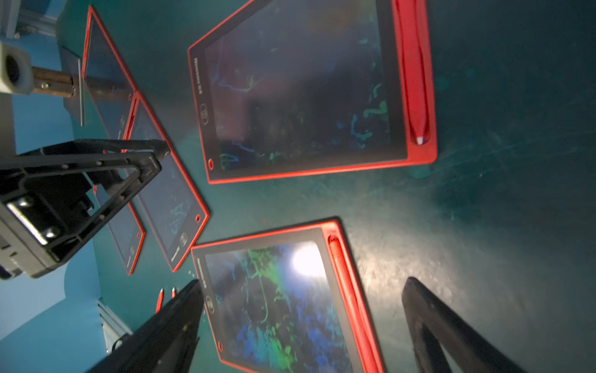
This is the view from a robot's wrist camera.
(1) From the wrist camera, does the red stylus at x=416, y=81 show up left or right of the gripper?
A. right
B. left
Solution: A.
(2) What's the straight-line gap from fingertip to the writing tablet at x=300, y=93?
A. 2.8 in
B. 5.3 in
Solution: B.
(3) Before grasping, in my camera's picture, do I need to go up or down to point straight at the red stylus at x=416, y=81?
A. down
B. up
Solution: B.
